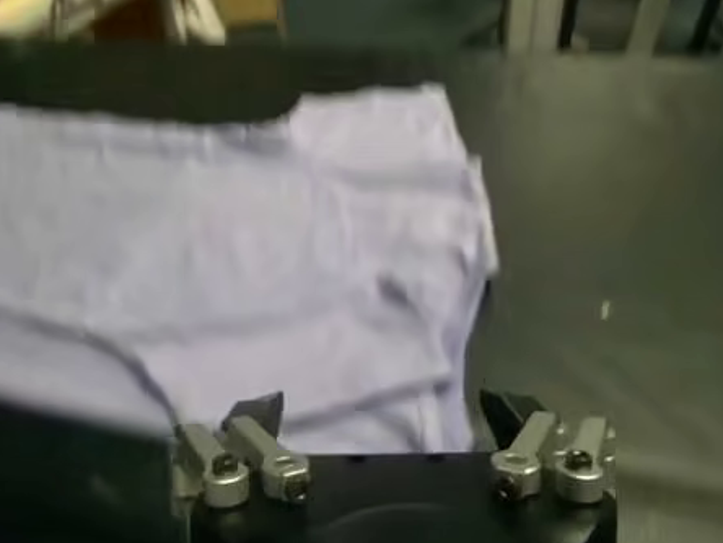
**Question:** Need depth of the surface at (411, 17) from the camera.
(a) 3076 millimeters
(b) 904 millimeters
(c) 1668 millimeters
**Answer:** a

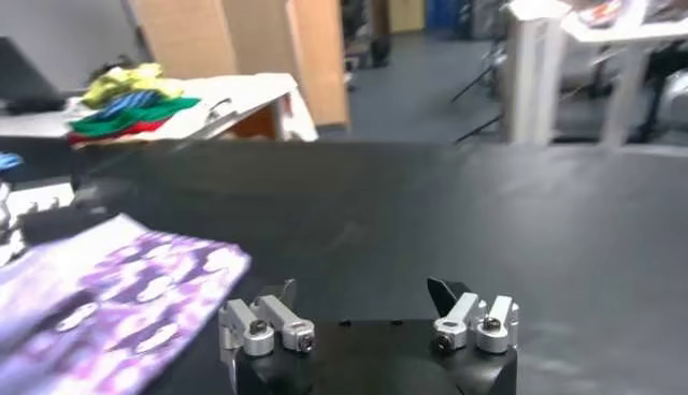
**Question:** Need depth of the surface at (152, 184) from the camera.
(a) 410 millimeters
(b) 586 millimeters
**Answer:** b

